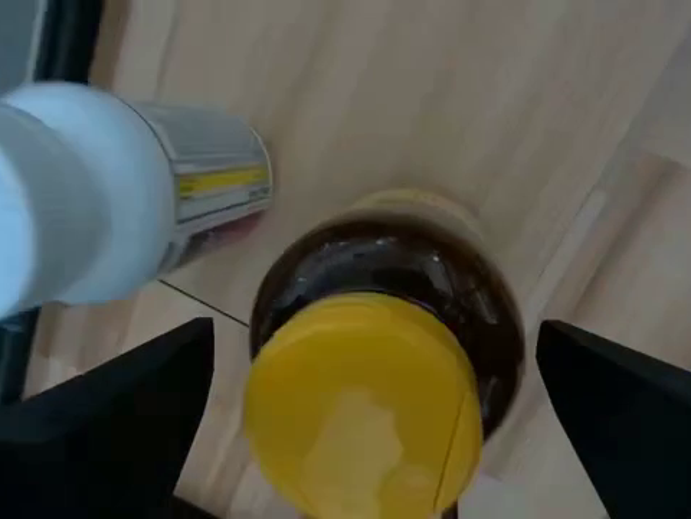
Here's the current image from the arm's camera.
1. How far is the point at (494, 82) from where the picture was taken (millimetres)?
189
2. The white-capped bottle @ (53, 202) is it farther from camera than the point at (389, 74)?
no
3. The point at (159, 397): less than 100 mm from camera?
yes
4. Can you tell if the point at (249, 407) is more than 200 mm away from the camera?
no
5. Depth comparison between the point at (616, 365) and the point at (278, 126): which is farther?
point at (278, 126)
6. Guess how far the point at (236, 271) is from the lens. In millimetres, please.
236
